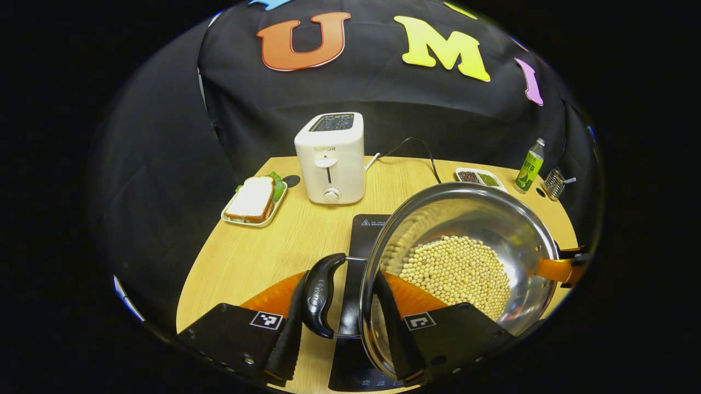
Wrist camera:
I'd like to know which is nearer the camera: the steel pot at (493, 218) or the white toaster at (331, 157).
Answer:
The steel pot, by the look of it.
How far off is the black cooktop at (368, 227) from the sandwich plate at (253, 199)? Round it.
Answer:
I get 9in.
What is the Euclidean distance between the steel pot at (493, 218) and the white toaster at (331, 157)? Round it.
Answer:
About 11in, straight-line.
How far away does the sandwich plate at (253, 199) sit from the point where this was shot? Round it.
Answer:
I'd say 12in.
